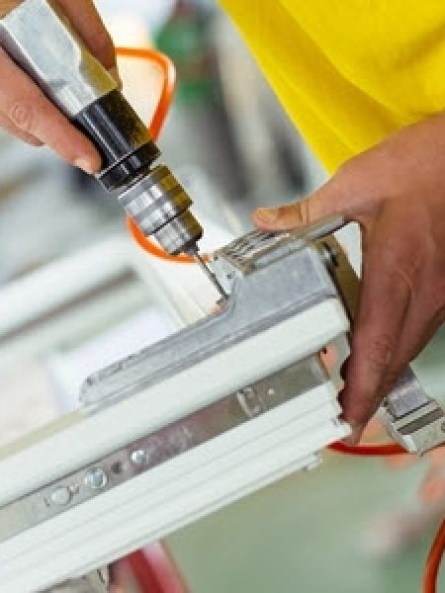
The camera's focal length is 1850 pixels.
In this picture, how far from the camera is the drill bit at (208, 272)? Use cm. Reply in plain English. The depth of the drill bit at (208, 272) is 73.9 cm.
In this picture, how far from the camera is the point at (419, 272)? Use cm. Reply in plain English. The depth of the point at (419, 272) is 74.4 cm.
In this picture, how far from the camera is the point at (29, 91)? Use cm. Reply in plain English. The depth of the point at (29, 91) is 74.2 cm.
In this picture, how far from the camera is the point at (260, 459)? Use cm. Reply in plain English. The depth of the point at (260, 459) is 66.2 cm.
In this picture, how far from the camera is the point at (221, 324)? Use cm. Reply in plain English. The depth of the point at (221, 324) is 66.1 cm.
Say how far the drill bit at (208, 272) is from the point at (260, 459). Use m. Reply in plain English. In the real scene, the drill bit at (208, 272) and the point at (260, 459) are separated by 0.105 m, point to point.
